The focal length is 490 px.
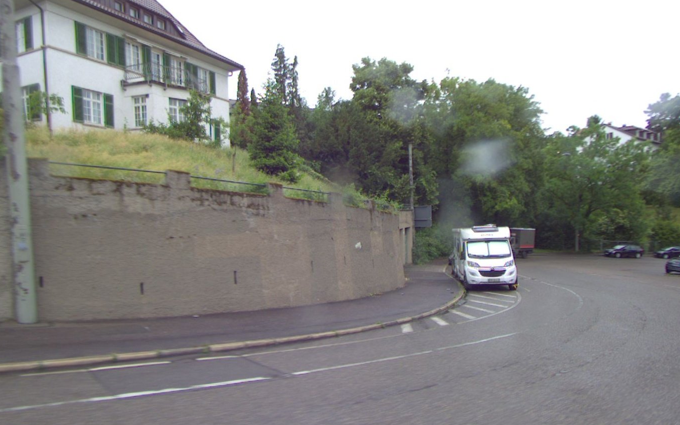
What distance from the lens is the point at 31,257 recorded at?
9.22 metres

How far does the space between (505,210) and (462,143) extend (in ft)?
25.8

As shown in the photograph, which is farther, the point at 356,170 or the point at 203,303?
the point at 356,170

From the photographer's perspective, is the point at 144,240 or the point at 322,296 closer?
the point at 144,240

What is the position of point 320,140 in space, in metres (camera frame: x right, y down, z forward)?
(-1.70, -5.74, 41.88)

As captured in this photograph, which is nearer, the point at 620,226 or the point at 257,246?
the point at 257,246

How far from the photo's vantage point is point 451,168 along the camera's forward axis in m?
50.2

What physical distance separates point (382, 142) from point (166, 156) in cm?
3134

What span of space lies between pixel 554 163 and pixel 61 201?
2473 inches

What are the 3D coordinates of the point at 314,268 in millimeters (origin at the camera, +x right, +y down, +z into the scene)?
(-784, 1612, 14723)

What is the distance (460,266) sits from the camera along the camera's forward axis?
2252cm

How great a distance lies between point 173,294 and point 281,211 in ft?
13.0

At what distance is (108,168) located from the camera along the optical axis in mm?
12577

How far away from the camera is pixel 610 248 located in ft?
203

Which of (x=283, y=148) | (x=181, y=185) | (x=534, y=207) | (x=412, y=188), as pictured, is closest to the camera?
(x=181, y=185)

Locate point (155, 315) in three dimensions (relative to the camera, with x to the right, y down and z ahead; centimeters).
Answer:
(-395, 211, 1019)

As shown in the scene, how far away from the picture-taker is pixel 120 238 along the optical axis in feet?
33.8

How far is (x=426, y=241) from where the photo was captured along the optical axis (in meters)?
43.4

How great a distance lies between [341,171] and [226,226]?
3045cm

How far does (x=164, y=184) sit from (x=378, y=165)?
32.1 metres

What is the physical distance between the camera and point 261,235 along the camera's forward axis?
13.1 meters

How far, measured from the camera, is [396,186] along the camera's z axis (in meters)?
40.9

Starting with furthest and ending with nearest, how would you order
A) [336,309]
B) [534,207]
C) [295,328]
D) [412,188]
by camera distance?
[534,207], [412,188], [336,309], [295,328]
